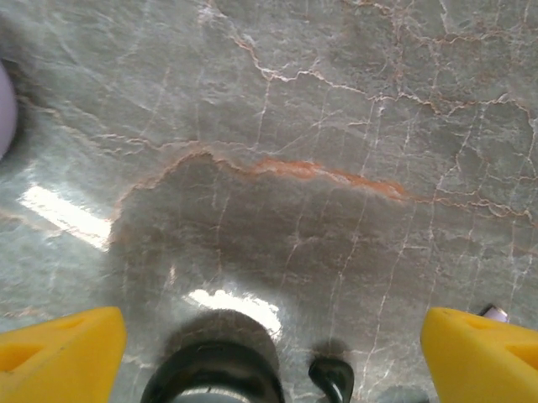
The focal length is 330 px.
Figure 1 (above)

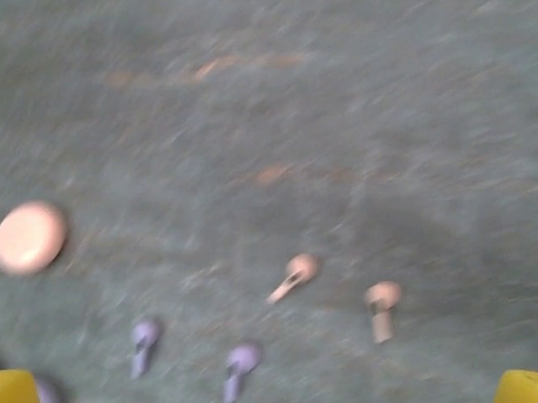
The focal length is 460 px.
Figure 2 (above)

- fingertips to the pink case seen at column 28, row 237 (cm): 27.4
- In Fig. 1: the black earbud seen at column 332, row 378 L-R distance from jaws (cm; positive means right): 2.1
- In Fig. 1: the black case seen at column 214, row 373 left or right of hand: left
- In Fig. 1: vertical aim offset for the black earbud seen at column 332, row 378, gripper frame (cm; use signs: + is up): -3.6
